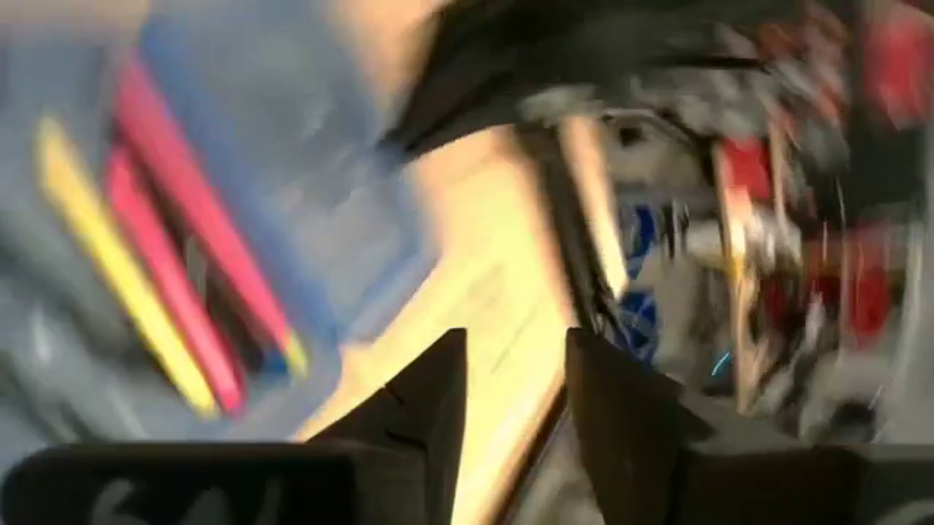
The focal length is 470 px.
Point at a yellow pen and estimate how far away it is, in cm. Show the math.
Location: (69, 190)
Edge pixels: (38, 131), (193, 406)
Span in pixels = √((193 - 38)² + (406 - 131)²) = 316 px
Actual span ≈ 12.9 cm
Depth = focal length · actual span / span in pixels = 470 · 12.9 / 316 = 19.2 cm
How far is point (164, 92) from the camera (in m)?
0.206
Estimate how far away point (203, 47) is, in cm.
22.1
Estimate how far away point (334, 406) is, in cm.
29.6
